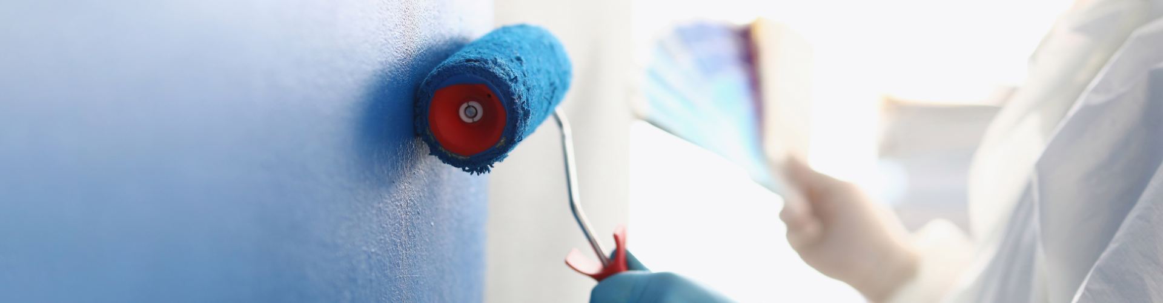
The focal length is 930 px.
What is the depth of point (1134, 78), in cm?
56.2
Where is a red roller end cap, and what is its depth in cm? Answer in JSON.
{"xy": [466, 118], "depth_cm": 49.5}
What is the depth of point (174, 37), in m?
0.29
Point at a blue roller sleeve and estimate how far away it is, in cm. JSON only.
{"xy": [509, 78], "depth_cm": 48.7}
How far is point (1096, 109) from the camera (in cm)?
57.5
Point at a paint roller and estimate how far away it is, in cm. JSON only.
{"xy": [506, 116], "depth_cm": 48.8}
